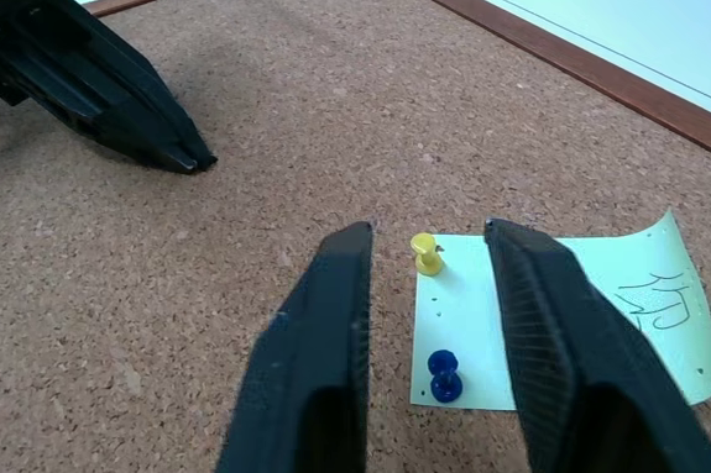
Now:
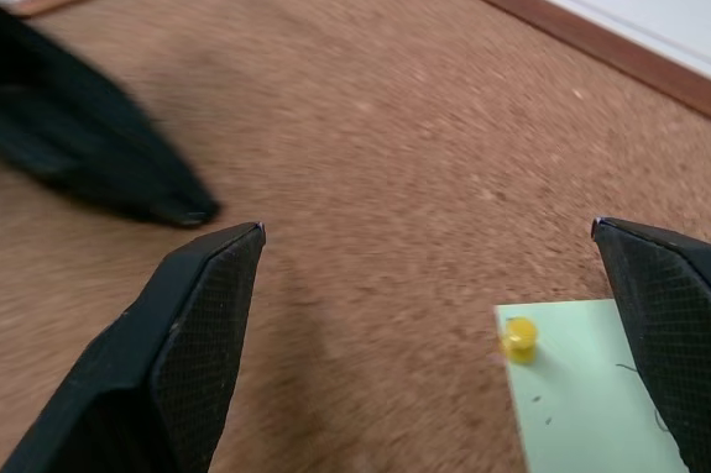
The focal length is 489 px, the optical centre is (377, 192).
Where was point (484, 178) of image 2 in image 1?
[427, 146]
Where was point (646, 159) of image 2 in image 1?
[566, 136]
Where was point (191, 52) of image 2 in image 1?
[206, 48]
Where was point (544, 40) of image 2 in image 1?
[500, 44]
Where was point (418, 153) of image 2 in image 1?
[377, 126]
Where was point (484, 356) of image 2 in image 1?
[401, 269]
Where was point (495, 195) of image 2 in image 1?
[433, 158]
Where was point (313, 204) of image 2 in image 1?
[286, 160]
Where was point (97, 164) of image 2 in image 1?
[119, 117]
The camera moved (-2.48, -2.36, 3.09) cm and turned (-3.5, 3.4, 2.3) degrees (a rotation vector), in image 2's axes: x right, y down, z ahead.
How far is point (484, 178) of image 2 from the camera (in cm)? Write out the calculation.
Same point in image 1: (427, 146)
Lens distortion: small
With the camera's turn undone = (427, 146) rotated by (3.5, -3.4, -2.3) degrees = (396, 115)
Parallax in x = 396 - 484 = -88 px
Pixels from centre = 396 - 377 = 19 px
Depth = (focal length · move right - pixels from centre · move ahead) / parallax = (489 · (-2.48) - 19 · 3.09) / (-88) = (-1212.72 - 58.71) / (-88) = -1271.43 / (-88) = 14.4 cm
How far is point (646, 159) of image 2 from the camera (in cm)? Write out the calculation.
Same point in image 1: (566, 136)
Lens distortion: small
With the camera's turn undone = (566, 136) rotated by (3.5, -3.4, -2.3) degrees = (532, 100)
Parallax in x = 532 - 646 = -114 px
Pixels from centre = 532 - 377 = 155 px
Depth = (focal length · move right - pixels from centre · move ahead) / parallax = (489 · (-2.48) - 155 · 3.09) / (-114) = (-1212.72 - 478.95) / (-114) = -1691.67 / (-114) = 14.8 cm
